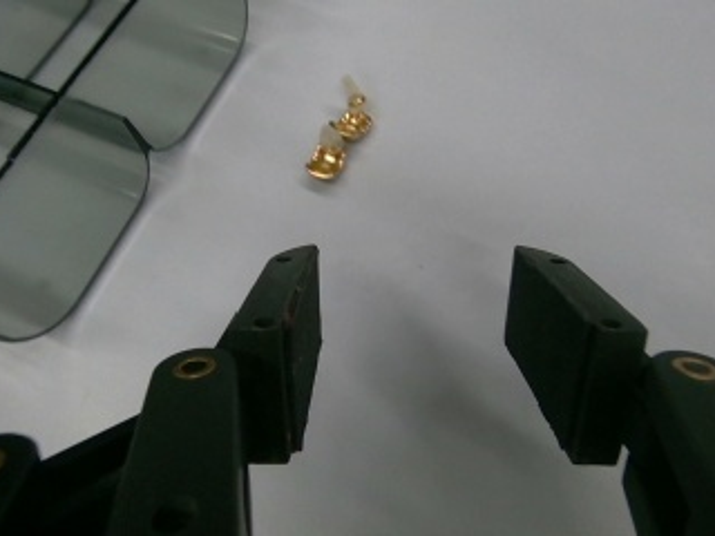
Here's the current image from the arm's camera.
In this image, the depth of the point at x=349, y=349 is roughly 12.7 cm.
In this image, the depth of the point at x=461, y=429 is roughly 11.9 cm.
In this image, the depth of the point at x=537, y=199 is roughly 13.9 cm.
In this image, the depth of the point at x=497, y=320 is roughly 12.8 cm.
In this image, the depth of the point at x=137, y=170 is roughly 14.8 cm.
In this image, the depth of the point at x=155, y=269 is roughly 13.8 cm.
